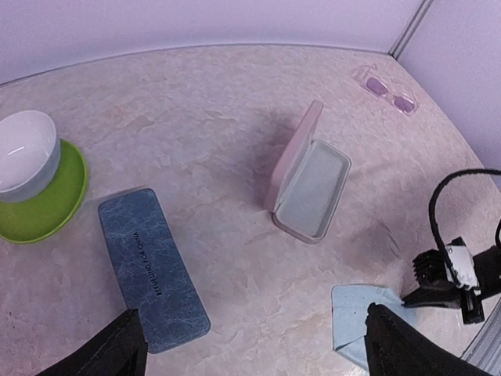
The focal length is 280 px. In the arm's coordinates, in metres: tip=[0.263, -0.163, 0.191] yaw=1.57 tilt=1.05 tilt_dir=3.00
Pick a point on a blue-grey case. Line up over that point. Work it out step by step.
Blue-grey case: pixel (153, 265)
Where the gripper would land: (210, 340)
Gap right in the image: about -0.060 m
Gap up in the image: about 0.064 m
Image right, in the arm's axes = (cos(yaw), sin(yaw)) = (cos(1.57), sin(1.57)) = (0.001, 1.000)
Image up, in the arm's axes = (-sin(yaw), cos(yaw)) = (-1.000, 0.001)
Move = gap right * image right + gap up * image up = -0.060 * (0.001, 1.000) + 0.064 * (-1.000, 0.001) = (-0.064, -0.060) m
Goal = tip + move = (0.263, -0.163) + (-0.064, -0.060) = (0.199, -0.223) m
Length of the move = sqrt((-0.064)^2 + (-0.060)^2) = 0.088 m
Lined up before the move (within 0.02 m)? 0.088 >= 0.02, so no
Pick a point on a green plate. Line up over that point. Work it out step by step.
Green plate: pixel (59, 208)
Where the gripper would land: (210, 340)
Gap right in the image: about -0.188 m
Gap up in the image: about 0.122 m
Image right, in the arm's axes = (cos(yaw), sin(yaw)) = (cos(1.57), sin(1.57)) = (0.001, 1.000)
Image up, in the arm's axes = (-sin(yaw), cos(yaw)) = (-1.000, 0.001)
Move = gap right * image right + gap up * image up = -0.188 * (0.001, 1.000) + 0.122 * (-1.000, 0.001) = (-0.122, -0.188) m
Goal = tip + move = (0.263, -0.163) + (-0.122, -0.188) = (0.141, -0.351) m
Length of the move = sqrt((-0.122)^2 + (-0.188)^2) = 0.224 m
Lined up before the move (within 0.02 m)? 0.224 >= 0.02, so no
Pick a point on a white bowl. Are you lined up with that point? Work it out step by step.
White bowl: pixel (23, 160)
Where the gripper would land: (210, 340)
Gap right in the image: about -0.259 m
Gap up in the image: about 0.172 m
Image right, in the arm's axes = (cos(yaw), sin(yaw)) = (cos(1.57), sin(1.57)) = (0.001, 1.000)
Image up, in the arm's axes = (-sin(yaw), cos(yaw)) = (-1.000, 0.001)
Move = gap right * image right + gap up * image up = -0.259 * (0.001, 1.000) + 0.172 * (-1.000, 0.001) = (-0.172, -0.259) m
Goal = tip + move = (0.263, -0.163) + (-0.172, -0.259) = (0.091, -0.422) m
Length of the move = sqrt((-0.172)^2 + (-0.259)^2) = 0.311 m
Lined up (within 0.02 m)? 0.311 >= 0.02, so no
